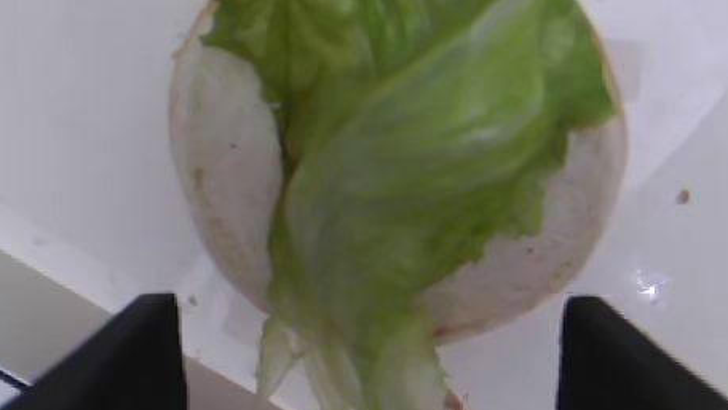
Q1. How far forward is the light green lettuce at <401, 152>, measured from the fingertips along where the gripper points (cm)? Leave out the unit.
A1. 2.3

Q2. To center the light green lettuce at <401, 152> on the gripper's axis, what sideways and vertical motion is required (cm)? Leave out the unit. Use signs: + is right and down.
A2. [0.5, -2.5]

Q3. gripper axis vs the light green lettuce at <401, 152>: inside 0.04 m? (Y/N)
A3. Y

